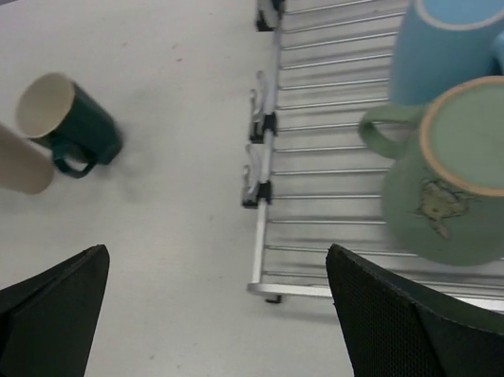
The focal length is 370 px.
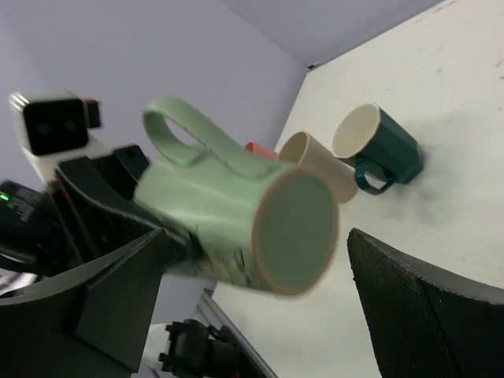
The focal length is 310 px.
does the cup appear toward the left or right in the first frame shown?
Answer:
left
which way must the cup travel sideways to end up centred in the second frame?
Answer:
left
